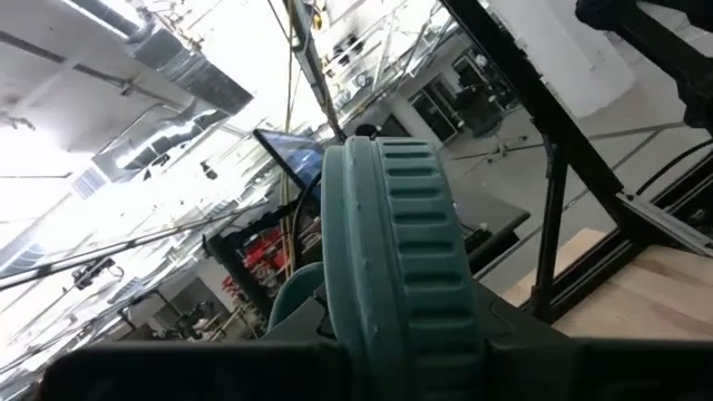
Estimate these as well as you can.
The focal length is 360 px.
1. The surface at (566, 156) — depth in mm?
Along the camera's viewing axis, the surface at (566, 156) is 756 mm out.
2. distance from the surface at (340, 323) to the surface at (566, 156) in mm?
The Euclidean distance from the surface at (340, 323) to the surface at (566, 156) measures 831 mm.
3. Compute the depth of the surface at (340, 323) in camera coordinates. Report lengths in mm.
Along the camera's viewing axis, the surface at (340, 323) is 61 mm out.
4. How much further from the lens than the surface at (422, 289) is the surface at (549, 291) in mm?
Depth-wise, the surface at (549, 291) exceeds the surface at (422, 289) by 754 mm.
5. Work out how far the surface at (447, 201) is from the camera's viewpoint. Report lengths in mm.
From the lens, the surface at (447, 201) is about 78 mm away.
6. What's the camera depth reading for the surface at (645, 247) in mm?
The surface at (645, 247) sits 766 mm from the camera.
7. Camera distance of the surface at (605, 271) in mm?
The camera is separated from the surface at (605, 271) by 777 mm.
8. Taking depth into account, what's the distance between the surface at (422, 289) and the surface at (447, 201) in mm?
The vector from the surface at (422, 289) to the surface at (447, 201) has a length of 21 mm.
